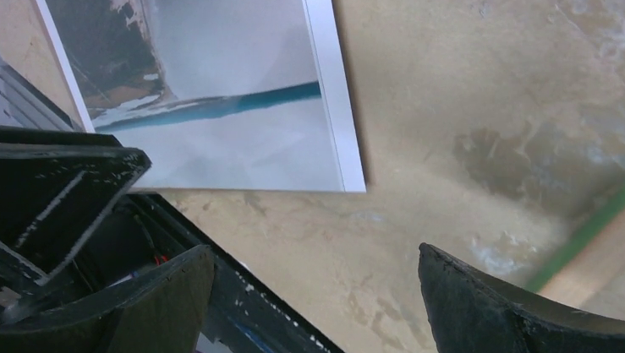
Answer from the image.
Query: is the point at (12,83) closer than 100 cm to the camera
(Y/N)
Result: Y
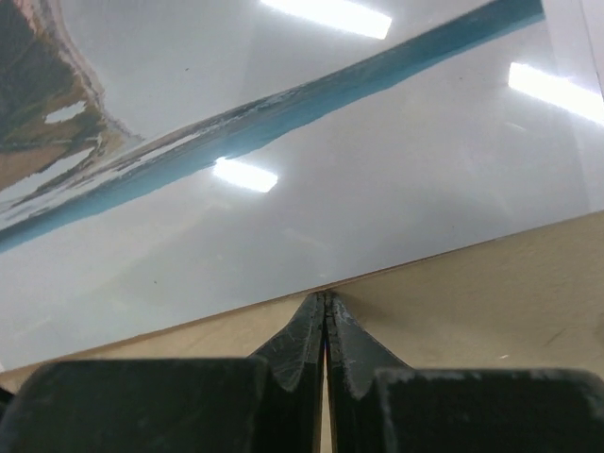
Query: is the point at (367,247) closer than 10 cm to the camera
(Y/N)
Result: N
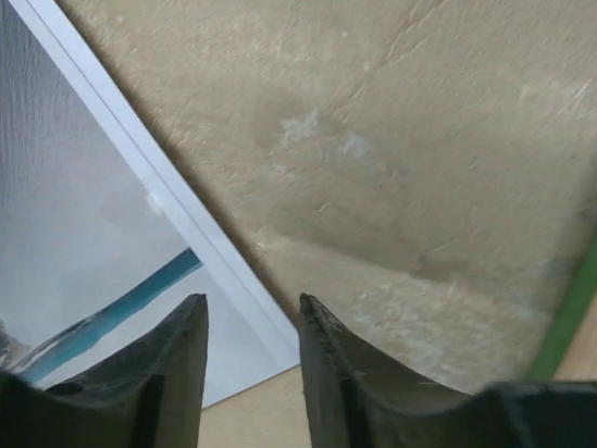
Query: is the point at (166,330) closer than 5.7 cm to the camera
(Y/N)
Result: N
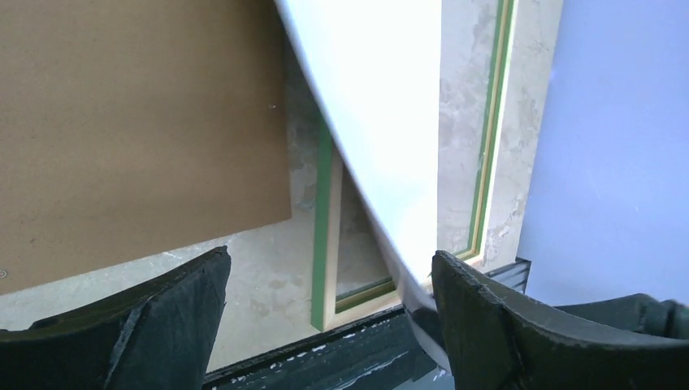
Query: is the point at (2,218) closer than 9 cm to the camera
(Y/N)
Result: N
